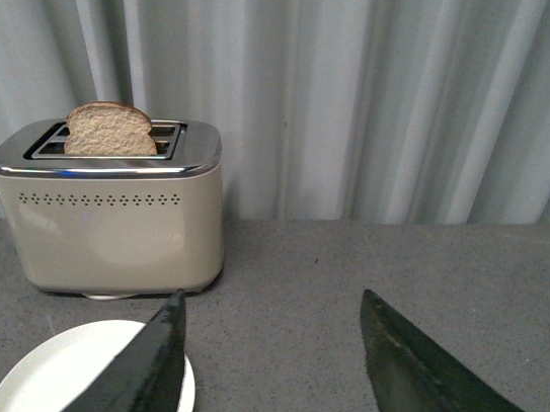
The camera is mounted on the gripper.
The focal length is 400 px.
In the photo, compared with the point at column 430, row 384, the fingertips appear higher.
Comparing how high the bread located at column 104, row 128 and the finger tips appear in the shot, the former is higher.
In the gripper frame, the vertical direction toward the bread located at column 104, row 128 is down.
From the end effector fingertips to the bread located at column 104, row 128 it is 39.5 centimeters.
